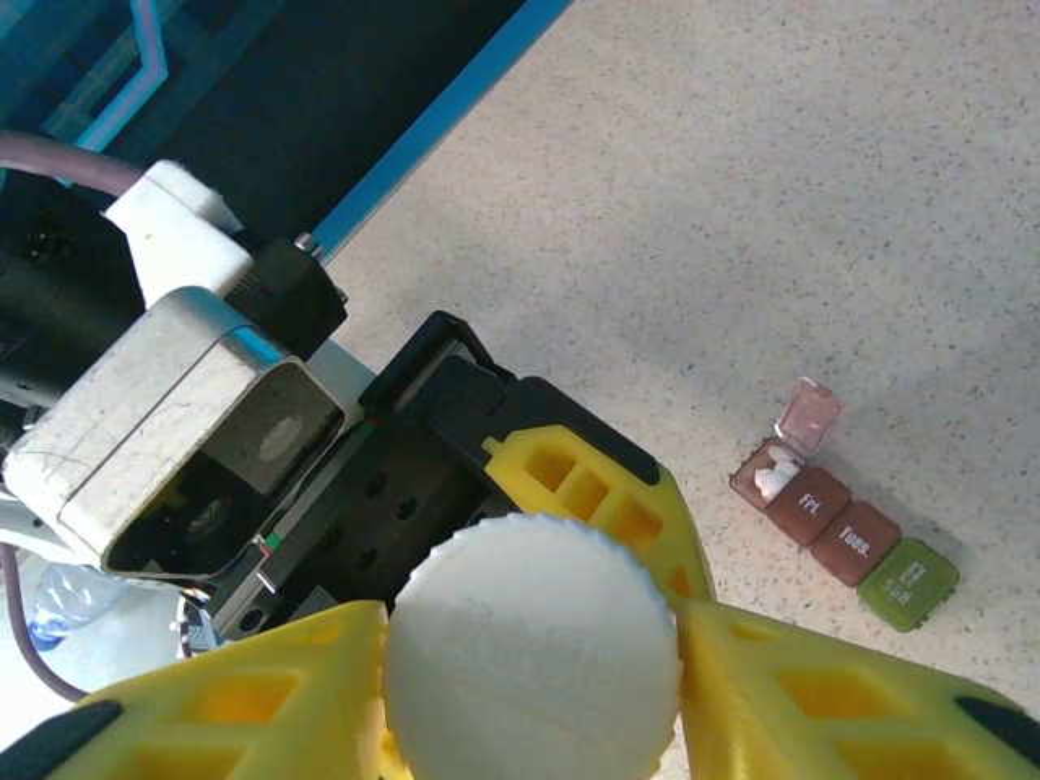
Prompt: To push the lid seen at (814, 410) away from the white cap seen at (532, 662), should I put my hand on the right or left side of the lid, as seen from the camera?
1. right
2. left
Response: 2.

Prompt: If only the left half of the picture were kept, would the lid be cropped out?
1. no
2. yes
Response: 2.

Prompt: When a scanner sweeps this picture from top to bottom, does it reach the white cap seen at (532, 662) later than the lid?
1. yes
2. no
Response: 1.

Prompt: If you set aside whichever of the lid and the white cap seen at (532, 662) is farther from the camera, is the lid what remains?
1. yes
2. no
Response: 2.

